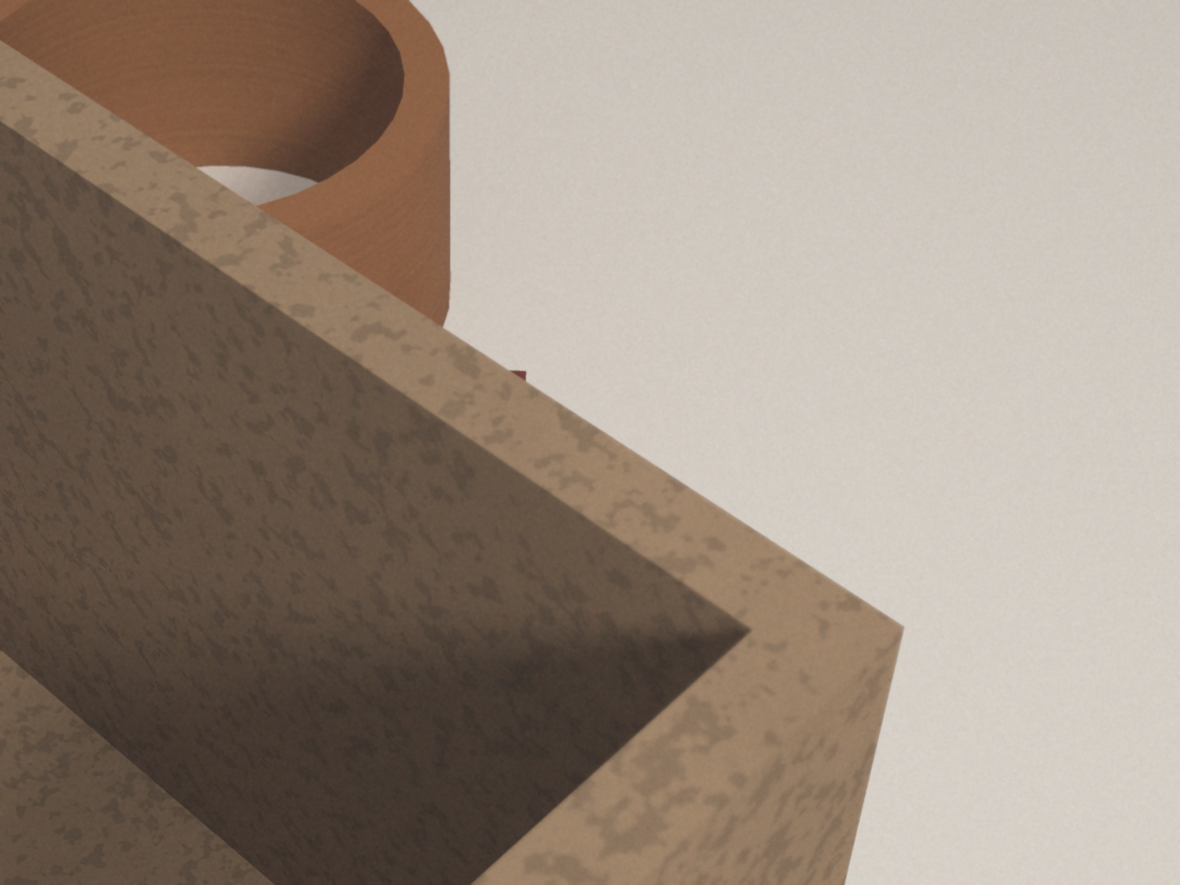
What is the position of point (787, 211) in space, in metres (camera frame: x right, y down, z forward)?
(0.040, -0.046, 0.421)

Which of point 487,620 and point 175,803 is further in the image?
point 175,803

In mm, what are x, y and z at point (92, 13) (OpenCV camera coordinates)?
(-93, -80, 389)

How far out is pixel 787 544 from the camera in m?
0.356

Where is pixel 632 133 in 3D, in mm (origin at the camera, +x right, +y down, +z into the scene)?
(9, -65, 437)

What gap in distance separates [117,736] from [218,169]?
0.148 meters

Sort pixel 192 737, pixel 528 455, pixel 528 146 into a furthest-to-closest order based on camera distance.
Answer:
pixel 528 146 > pixel 192 737 > pixel 528 455

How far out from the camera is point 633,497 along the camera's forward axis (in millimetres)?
197

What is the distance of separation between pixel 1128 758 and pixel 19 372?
0.585 ft

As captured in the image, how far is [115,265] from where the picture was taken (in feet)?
0.763

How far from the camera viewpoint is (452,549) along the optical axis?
0.215 metres

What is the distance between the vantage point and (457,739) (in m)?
0.237

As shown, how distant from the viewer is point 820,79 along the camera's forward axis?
45.4 cm

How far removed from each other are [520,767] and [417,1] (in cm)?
27.6

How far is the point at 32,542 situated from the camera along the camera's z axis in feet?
0.967

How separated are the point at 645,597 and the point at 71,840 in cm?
14.3

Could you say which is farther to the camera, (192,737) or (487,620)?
(192,737)

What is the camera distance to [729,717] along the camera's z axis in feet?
0.586

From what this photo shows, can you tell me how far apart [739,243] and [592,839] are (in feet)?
0.839

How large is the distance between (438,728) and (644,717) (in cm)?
4.0

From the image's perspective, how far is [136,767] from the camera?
0.314m

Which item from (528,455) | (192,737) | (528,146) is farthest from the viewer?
(528,146)
